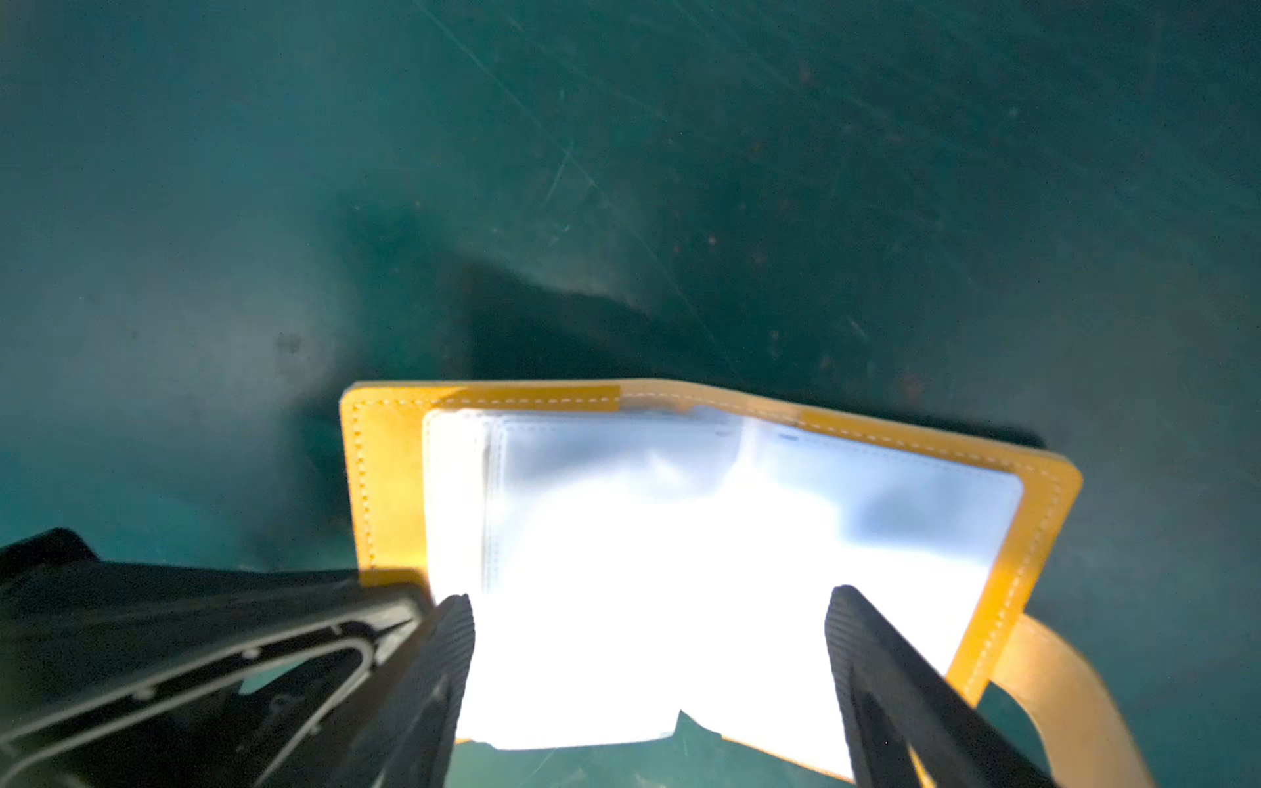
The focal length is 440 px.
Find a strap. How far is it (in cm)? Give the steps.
Position in the image: (1044, 674)
Edge pixels: (1039, 732), (1106, 689)
Apparent size = √((1106 - 1039)² + (732 - 689)²) = 80 px
Real size ≈ 1.9 cm
Depth = focal length × real size / apparent size = 440 × 1.9 / 80 = 10.4 cm
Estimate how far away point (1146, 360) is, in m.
0.091
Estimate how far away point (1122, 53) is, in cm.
7.7
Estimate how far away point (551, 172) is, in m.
0.103
